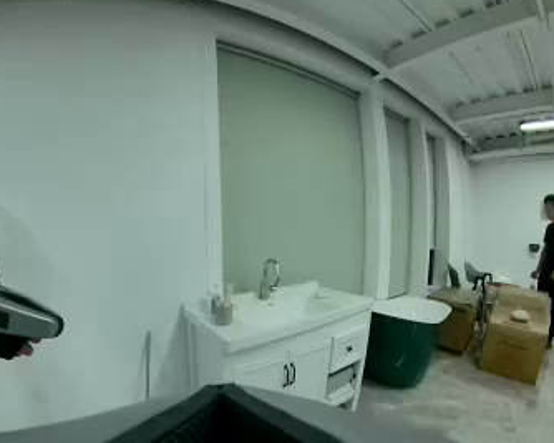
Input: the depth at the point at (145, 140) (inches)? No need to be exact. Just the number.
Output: 47
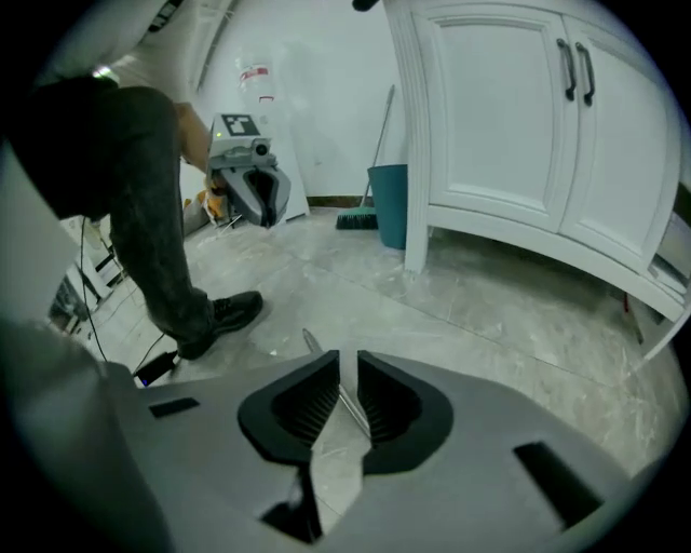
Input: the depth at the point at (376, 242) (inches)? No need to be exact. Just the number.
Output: 27
